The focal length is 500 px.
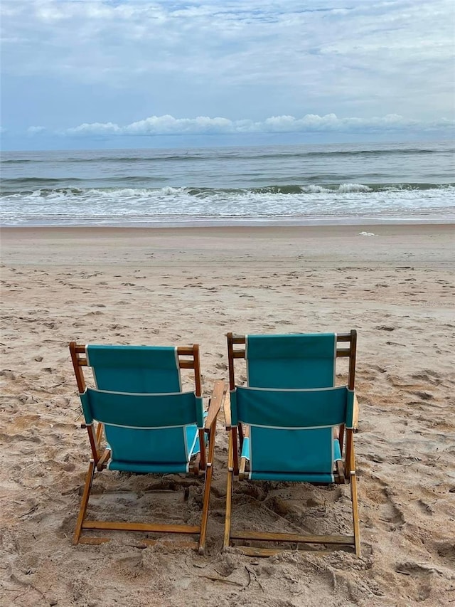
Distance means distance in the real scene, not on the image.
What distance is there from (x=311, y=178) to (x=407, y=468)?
2135 centimetres

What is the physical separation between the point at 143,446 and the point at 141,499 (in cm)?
44

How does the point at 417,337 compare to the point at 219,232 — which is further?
the point at 219,232

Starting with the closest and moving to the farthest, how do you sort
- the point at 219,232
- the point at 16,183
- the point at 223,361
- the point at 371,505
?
the point at 371,505
the point at 223,361
the point at 219,232
the point at 16,183

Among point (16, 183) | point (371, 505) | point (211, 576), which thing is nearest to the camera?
point (211, 576)

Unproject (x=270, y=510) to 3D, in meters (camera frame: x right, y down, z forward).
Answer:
(0.23, 1.12, 2.70)

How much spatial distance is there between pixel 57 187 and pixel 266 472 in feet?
75.2

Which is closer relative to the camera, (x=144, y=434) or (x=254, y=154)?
(x=144, y=434)

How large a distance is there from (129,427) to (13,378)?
85.6 inches

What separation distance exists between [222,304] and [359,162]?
26.0 m

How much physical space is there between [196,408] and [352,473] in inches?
32.9

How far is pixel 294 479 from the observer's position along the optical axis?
2508 mm

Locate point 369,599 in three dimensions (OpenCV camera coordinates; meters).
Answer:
(0.60, 1.25, 2.12)

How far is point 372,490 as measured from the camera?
9.23ft

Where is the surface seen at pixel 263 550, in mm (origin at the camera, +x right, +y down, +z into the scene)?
(173, 1190, 2410)

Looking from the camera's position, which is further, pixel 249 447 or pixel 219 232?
pixel 219 232

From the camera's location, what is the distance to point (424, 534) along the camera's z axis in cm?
246

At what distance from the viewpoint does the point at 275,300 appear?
626cm

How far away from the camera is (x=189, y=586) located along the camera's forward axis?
7.32ft

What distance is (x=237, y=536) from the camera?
2467 mm

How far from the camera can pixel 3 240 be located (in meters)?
11.4

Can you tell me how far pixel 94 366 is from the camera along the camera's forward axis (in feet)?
7.91

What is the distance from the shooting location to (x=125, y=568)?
2336 millimetres
